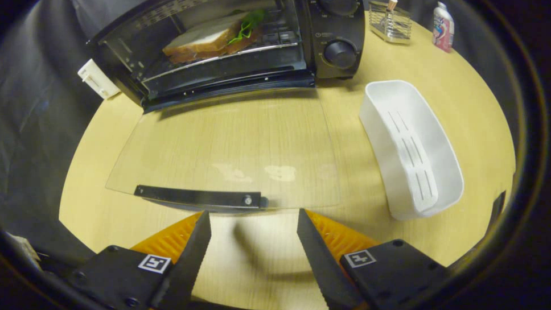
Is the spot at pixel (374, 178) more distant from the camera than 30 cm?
no

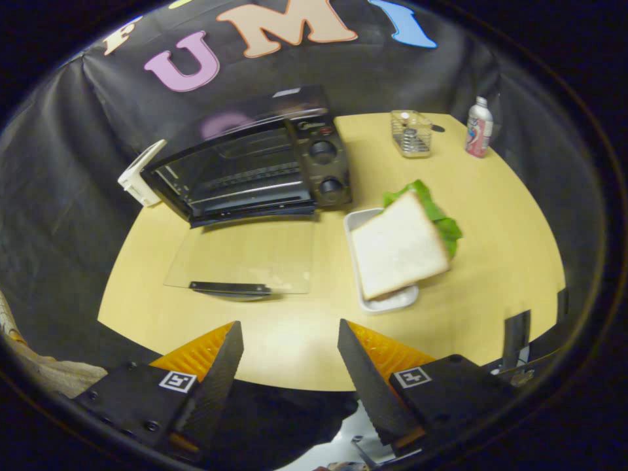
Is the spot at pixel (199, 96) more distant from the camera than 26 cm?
yes

